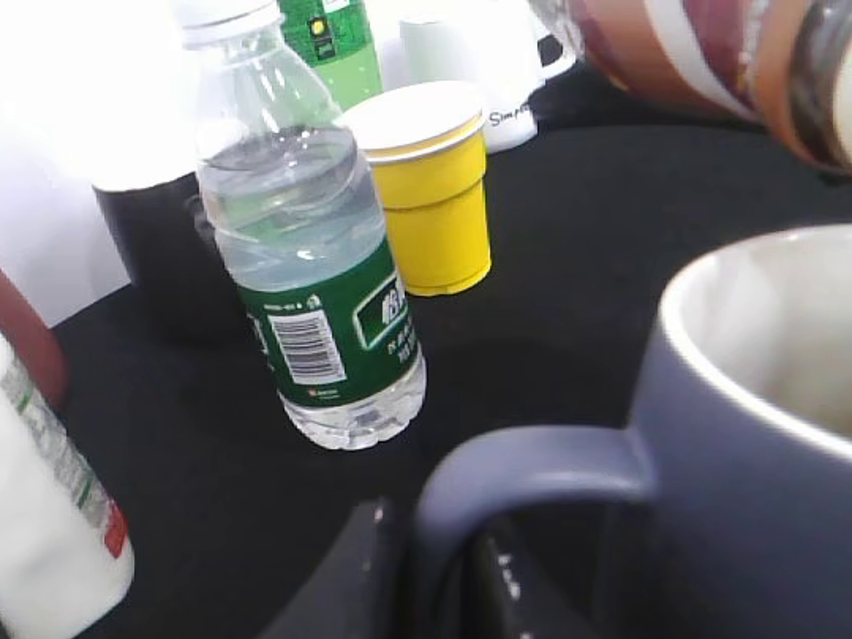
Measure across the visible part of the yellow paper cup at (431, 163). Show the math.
True span ≈ 10.4 cm
Endpoints: (404, 87), (475, 285)
Span in pixels = √((475 − 404)² + (285 − 87)²) = 210 px
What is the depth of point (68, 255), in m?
0.443
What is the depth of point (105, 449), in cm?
33.9
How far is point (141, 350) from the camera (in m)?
0.400
